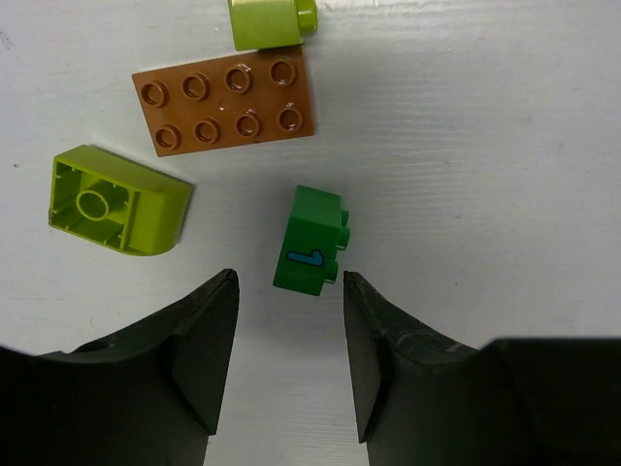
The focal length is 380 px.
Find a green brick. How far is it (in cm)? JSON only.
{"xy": [317, 230], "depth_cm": 13.7}
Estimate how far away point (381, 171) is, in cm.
15.6
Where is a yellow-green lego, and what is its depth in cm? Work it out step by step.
Pixel: (111, 201)
Edges: (99, 244), (130, 161)
Size in the image = sqrt((130 - 99)^2 + (244 - 161)^2) = 89 px
True size: about 3.6 cm
Distance from the camera = focal length * true size / size in the image = 380 * 3.6 / 89 = 15.4 cm
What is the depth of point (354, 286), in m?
0.121
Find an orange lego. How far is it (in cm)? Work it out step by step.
Pixel: (248, 97)
Edges: (146, 116), (309, 89)
Size in the image = sqrt((309 - 146)^2 + (116 - 89)^2) = 165 px
True size: about 6.3 cm
Distance from the camera = focal length * true size / size in the image = 380 * 6.3 / 165 = 14.5 cm
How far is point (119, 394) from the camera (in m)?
0.057
